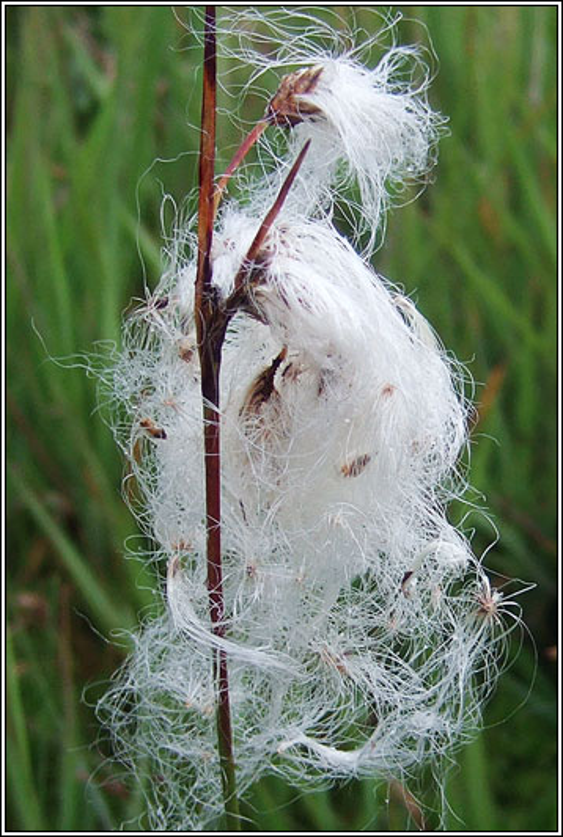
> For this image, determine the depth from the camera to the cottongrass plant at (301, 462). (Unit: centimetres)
14.8 cm
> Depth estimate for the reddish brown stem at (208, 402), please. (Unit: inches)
5.3 in
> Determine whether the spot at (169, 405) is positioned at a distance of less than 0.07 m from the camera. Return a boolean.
false
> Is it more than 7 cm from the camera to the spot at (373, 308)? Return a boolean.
true
